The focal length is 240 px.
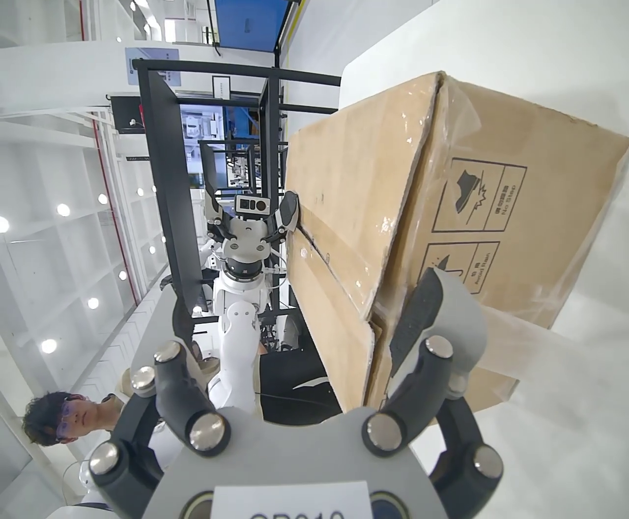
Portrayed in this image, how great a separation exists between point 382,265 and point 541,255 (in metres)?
0.106

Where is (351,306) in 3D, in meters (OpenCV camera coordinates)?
(0.029, 0.034, 0.166)

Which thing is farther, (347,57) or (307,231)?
(347,57)

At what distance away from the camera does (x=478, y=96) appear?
8.8cm

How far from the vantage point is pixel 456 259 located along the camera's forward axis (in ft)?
0.393

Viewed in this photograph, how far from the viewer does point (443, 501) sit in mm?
56

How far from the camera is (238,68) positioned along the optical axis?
1.868 feet

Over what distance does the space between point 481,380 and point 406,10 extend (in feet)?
4.337

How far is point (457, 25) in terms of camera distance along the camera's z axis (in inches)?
8.50

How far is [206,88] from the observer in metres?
2.686

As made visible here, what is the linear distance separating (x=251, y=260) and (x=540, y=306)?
1.092 feet

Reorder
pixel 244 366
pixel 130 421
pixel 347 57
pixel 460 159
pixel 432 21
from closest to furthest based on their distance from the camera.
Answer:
pixel 130 421 → pixel 460 159 → pixel 432 21 → pixel 244 366 → pixel 347 57

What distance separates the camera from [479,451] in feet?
0.199

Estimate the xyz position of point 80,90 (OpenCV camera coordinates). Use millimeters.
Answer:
(-2582, -1921, 2392)

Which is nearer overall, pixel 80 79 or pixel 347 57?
pixel 347 57

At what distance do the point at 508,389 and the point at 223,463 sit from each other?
10.49 inches

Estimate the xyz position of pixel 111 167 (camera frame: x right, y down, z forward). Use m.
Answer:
(-3.616, -1.686, 4.142)

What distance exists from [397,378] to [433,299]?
30 mm

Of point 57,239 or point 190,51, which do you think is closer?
point 190,51

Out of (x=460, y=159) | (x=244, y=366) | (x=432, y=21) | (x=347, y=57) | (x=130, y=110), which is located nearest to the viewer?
(x=460, y=159)

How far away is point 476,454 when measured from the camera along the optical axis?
0.197 feet

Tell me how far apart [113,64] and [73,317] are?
402.5 centimetres

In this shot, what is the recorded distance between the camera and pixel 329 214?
20.0 centimetres
